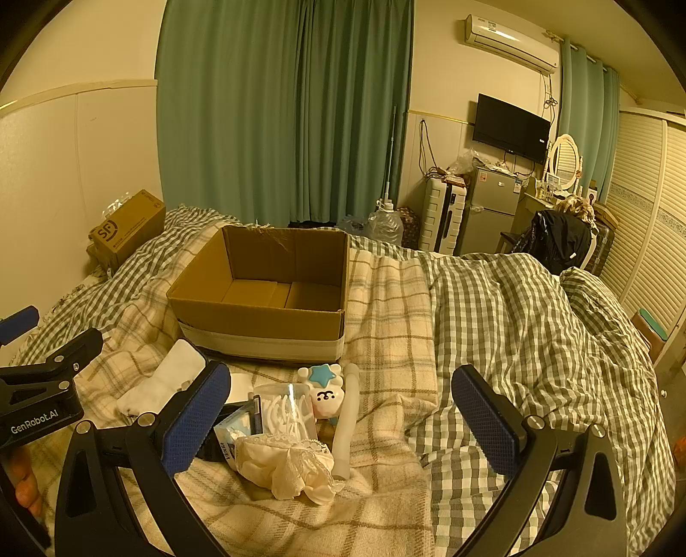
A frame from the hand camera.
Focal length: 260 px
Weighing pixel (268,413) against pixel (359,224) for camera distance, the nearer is pixel (268,413).
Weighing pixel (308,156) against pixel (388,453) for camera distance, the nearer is pixel (388,453).
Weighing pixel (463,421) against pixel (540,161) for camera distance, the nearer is pixel (463,421).
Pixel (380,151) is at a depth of 2.04 m.
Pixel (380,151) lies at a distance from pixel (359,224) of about 0.71 m.
